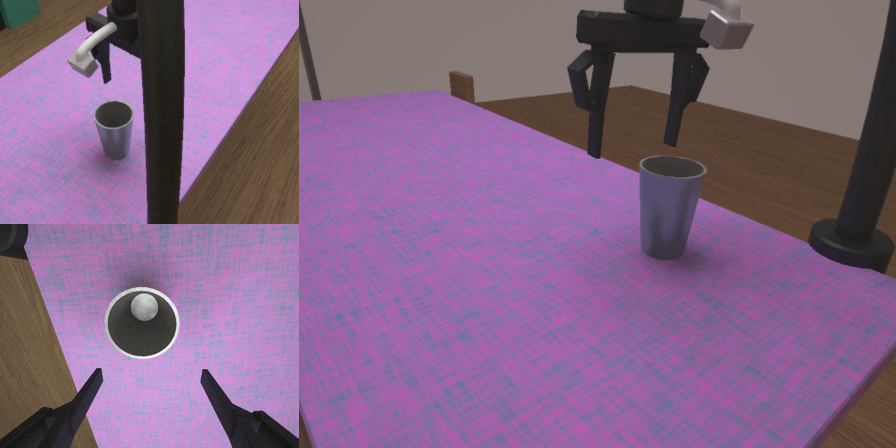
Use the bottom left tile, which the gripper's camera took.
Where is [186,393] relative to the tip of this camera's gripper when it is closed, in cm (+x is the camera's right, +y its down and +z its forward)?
(7.6, 8.2, 14.7)

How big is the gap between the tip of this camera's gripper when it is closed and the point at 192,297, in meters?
0.142

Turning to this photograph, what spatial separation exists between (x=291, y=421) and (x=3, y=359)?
196.7 centimetres

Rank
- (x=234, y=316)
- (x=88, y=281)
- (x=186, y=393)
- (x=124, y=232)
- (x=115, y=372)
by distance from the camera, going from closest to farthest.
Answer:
(x=124, y=232)
(x=88, y=281)
(x=234, y=316)
(x=115, y=372)
(x=186, y=393)

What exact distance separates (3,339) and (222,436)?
172.9 centimetres

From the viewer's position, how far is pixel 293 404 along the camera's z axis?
30.9 centimetres

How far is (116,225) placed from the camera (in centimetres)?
18.2

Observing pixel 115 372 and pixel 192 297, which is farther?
pixel 115 372

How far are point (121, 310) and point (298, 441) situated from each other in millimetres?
172

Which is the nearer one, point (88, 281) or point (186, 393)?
point (88, 281)

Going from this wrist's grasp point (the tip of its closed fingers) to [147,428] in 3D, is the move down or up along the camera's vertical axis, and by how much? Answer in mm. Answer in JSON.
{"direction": "down", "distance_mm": 186}

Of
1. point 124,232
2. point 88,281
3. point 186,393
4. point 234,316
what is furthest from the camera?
point 186,393

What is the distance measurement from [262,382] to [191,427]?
190 mm

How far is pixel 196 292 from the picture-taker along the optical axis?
21.5cm

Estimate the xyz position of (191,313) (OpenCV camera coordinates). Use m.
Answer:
(0.070, -0.037, 0.228)

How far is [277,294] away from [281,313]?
35 millimetres

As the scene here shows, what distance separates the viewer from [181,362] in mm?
264

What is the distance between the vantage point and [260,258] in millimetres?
198

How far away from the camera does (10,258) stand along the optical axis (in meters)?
0.979

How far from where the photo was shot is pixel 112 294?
215mm

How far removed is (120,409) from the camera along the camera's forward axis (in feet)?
1.013

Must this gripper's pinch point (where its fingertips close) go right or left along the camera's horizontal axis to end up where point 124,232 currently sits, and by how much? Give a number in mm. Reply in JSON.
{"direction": "left", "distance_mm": 37}

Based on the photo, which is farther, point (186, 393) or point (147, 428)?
point (147, 428)

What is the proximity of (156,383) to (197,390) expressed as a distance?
88mm

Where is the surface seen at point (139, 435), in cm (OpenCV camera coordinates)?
(-2.5, 25.1, 34.4)

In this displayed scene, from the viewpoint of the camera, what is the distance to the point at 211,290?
214mm

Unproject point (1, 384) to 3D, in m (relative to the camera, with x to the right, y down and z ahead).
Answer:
(-1.517, 0.494, 1.400)
